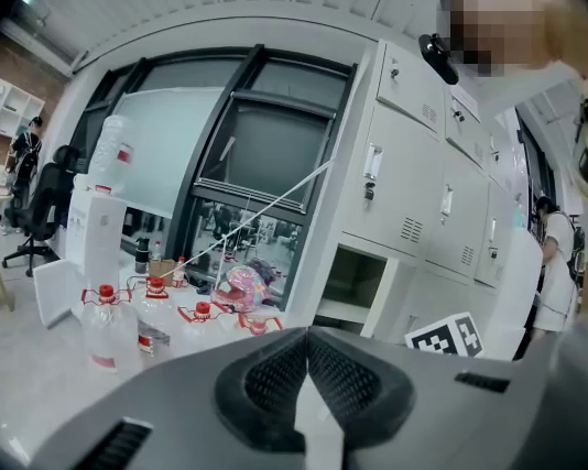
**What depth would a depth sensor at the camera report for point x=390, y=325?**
42.6 cm.

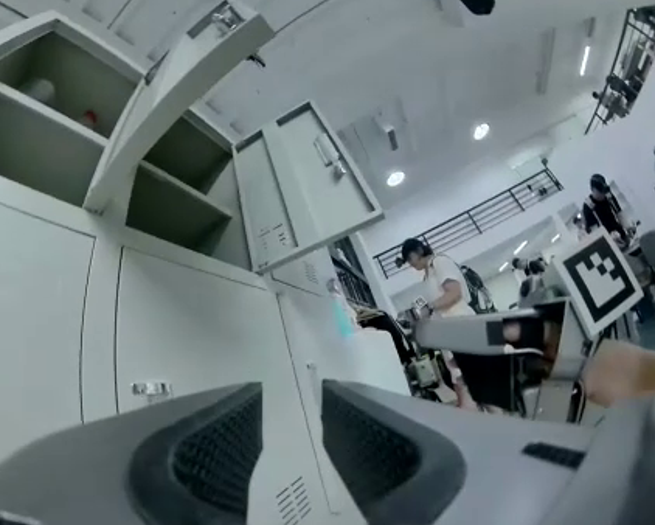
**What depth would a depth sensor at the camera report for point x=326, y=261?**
87.1 cm.

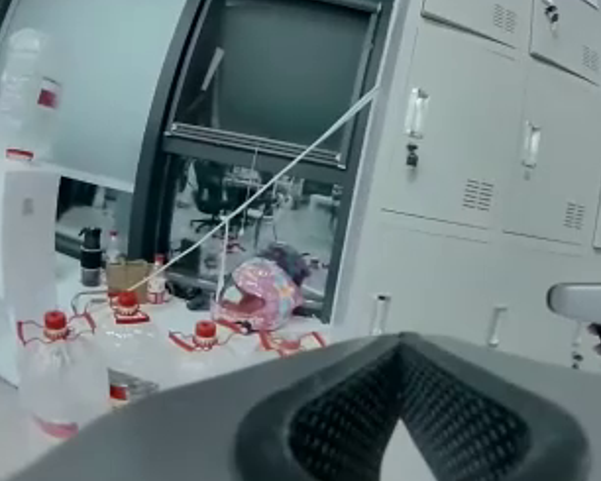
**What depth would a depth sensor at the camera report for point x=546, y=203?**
53.6 cm.

